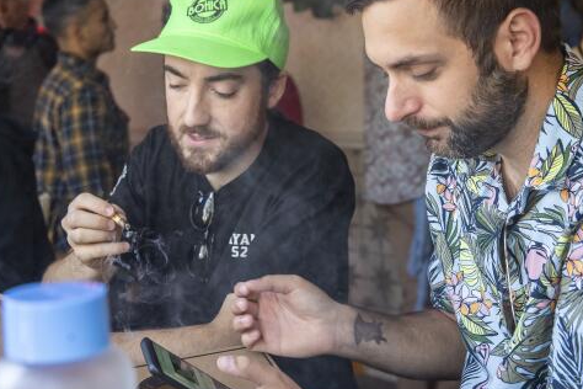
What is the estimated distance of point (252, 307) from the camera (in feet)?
5.98

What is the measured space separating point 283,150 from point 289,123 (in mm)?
82

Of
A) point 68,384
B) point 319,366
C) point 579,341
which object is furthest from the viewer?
point 319,366

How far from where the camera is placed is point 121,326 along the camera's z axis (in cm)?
191

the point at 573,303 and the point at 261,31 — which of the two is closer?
the point at 573,303

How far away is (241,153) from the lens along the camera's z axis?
192 cm

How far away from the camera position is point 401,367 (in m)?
1.89

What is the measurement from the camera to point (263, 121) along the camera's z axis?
195cm

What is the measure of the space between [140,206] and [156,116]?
0.17 m

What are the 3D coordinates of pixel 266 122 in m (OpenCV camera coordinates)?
(-0.05, -0.14, 1.95)

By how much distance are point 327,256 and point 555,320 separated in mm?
591

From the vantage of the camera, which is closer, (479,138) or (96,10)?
(479,138)

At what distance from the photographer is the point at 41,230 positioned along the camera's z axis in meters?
2.08

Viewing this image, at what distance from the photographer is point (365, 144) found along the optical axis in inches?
99.9

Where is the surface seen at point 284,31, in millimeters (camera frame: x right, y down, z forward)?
(-13, -327, 2083)

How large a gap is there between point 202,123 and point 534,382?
28.7 inches

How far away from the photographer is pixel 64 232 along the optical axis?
203 centimetres

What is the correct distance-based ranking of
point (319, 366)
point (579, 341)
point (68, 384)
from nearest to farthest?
point (68, 384), point (579, 341), point (319, 366)

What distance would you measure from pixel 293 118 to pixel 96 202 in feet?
1.38

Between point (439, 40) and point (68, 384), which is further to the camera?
point (439, 40)

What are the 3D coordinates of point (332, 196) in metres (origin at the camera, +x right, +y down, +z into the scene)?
(0.08, 0.00, 2.08)

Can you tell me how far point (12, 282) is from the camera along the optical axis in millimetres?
2107

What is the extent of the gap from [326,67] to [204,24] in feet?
1.52
